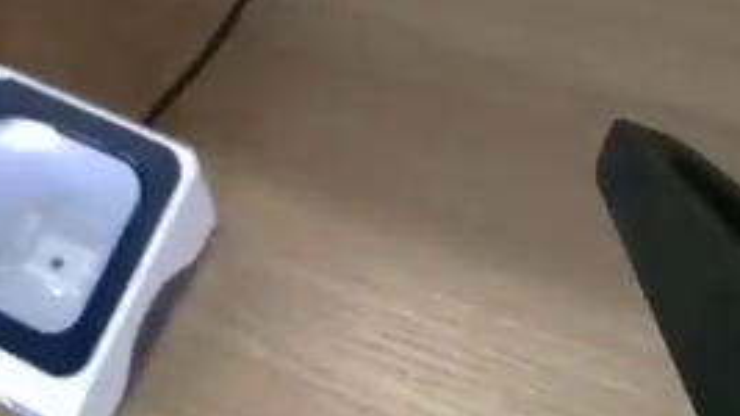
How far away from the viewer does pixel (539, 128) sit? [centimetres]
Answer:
40.7 centimetres
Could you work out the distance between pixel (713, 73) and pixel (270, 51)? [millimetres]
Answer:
190 millimetres
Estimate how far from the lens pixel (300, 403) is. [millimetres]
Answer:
348 millimetres
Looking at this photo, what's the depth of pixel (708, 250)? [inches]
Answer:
4.3 inches
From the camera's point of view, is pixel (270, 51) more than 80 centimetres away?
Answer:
no
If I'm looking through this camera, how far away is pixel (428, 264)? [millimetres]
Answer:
377 millimetres
